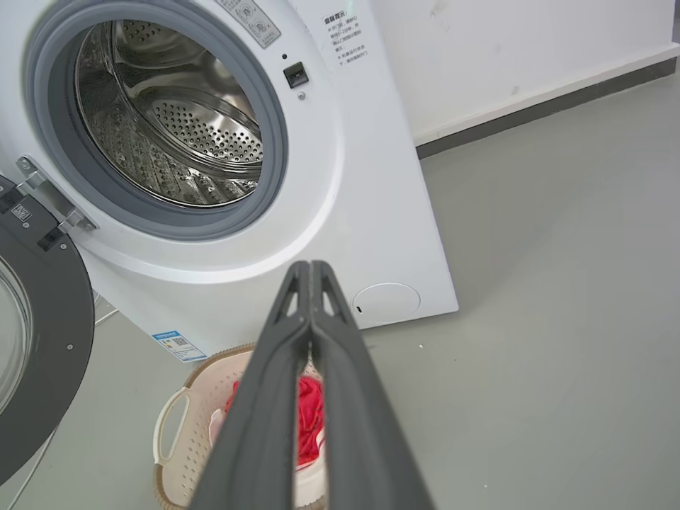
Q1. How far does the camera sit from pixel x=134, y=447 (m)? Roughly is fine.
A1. 0.71 metres.

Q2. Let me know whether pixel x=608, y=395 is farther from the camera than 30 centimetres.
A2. Yes.

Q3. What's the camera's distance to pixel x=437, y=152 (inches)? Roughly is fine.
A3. 42 inches.

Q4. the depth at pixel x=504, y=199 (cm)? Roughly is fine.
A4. 84 centimetres.

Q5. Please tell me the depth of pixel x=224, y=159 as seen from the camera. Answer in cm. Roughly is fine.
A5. 86 centimetres.

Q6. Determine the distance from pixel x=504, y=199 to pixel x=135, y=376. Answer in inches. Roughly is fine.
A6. 40 inches.

